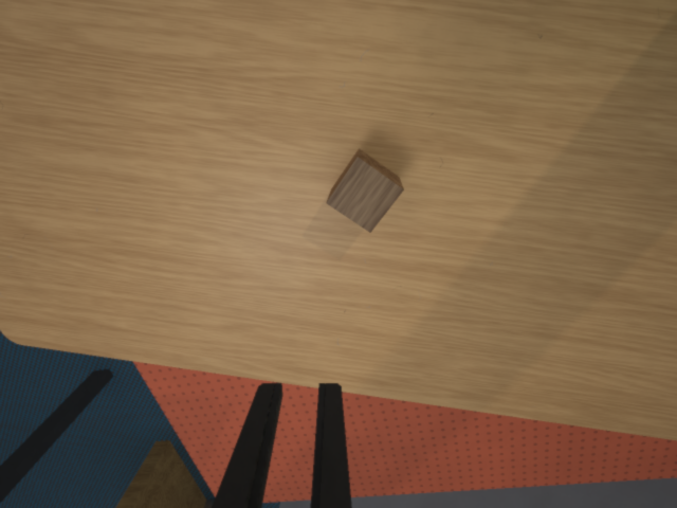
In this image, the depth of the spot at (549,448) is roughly 31cm.
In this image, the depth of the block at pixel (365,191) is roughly 19cm.
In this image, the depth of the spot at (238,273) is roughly 26cm.
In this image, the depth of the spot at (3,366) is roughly 159cm.
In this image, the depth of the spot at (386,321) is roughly 26cm.
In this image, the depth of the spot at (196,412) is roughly 33cm.
